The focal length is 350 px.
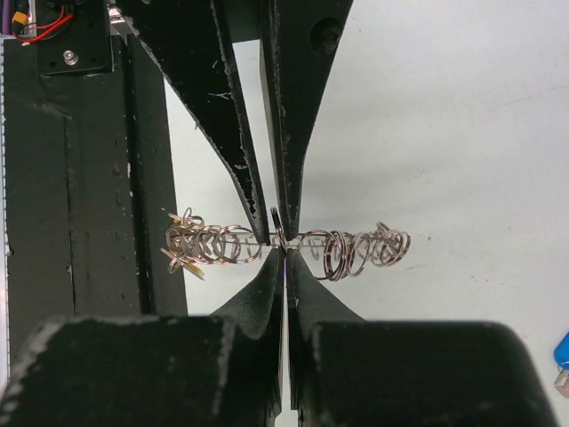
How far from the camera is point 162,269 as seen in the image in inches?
13.36

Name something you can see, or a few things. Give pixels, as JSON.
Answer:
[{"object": "keyring", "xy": [356, 253]}, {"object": "blue key", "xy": [562, 355]}]

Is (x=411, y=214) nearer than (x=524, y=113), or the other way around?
(x=411, y=214)

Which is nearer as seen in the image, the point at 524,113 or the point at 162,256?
the point at 162,256

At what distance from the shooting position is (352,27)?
38.7 cm

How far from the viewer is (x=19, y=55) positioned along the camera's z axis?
35.8cm

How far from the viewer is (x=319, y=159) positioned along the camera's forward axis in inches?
14.22

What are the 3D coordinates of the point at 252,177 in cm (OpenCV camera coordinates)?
(-1.3, -1.3, 12.3)

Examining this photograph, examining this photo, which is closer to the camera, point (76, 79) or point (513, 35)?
point (76, 79)

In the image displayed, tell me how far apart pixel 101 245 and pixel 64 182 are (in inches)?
2.89

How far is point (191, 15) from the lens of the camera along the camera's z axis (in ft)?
0.263

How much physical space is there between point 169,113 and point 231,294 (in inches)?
7.80

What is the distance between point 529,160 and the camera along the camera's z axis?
1.232 feet

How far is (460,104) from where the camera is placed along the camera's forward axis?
1.248ft

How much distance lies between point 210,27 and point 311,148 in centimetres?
28.4

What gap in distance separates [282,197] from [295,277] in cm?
3.7

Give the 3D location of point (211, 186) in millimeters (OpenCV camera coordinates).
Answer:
(-78, -29, 353)

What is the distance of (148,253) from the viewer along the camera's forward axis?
0.342 meters
